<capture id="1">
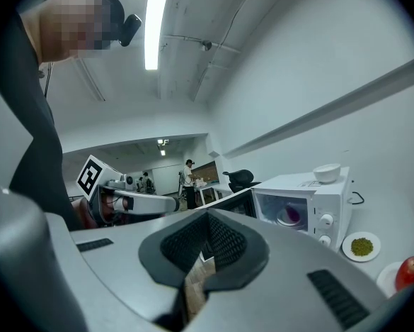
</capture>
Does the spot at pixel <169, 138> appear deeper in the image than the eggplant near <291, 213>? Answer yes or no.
yes
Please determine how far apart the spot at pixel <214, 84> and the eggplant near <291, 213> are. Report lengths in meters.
2.94 m
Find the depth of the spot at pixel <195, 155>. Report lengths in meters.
4.75 m
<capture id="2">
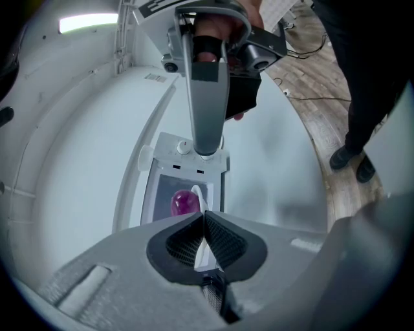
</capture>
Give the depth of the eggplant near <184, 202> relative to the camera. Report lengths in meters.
0.14 m
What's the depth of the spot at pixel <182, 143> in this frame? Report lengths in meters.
0.28 m
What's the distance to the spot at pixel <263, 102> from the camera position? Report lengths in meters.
0.24 m
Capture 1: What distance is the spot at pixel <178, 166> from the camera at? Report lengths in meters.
5.37 m
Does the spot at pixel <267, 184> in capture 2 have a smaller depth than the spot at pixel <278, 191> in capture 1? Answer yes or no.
yes
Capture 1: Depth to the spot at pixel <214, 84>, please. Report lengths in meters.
2.27 m
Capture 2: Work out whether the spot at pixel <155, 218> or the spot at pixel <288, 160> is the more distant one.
the spot at pixel <155, 218>
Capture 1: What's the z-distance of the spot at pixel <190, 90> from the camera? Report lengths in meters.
2.57 m
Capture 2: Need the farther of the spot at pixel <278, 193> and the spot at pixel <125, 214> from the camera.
the spot at pixel <125, 214>
